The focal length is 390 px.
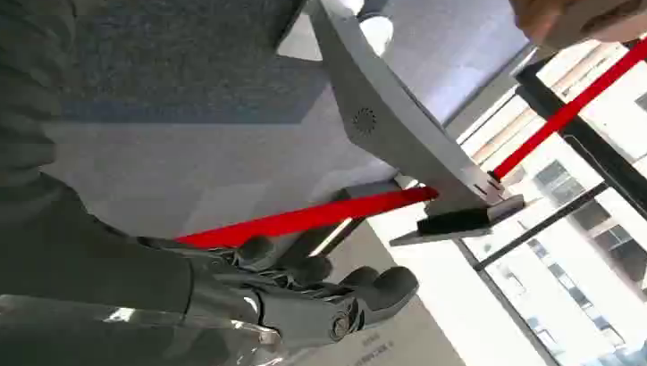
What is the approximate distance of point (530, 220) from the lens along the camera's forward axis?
339.8 cm

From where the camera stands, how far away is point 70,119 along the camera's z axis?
1.308 m

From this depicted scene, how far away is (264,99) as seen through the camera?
1782mm

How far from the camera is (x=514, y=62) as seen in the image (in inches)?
120.38

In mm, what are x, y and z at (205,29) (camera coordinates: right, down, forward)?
(-403, -525, 1300)

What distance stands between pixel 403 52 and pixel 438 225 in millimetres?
1310

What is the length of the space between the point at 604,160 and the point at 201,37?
2.920 m

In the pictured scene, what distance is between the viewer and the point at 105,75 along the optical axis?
1.241m

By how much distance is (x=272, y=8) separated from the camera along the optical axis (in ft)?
4.489

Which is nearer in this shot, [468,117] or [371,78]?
[371,78]

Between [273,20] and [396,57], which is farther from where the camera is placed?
[396,57]

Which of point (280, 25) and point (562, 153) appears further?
point (562, 153)

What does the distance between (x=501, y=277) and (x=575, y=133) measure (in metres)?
1.436

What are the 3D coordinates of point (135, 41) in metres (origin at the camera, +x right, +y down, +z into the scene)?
(-0.596, -0.449, 1.195)

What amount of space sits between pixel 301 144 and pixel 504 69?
1.931 m

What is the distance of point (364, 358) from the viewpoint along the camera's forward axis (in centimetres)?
311.5

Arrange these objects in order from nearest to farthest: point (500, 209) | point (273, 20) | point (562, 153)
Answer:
1. point (500, 209)
2. point (273, 20)
3. point (562, 153)

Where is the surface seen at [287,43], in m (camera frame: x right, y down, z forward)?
(-0.142, -0.546, 1.492)

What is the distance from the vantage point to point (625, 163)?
2.753 m

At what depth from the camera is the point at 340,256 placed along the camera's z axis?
10.945ft

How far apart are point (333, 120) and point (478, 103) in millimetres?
1681

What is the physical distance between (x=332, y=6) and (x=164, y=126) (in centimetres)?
83.2

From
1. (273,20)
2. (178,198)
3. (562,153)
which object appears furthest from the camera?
(562,153)
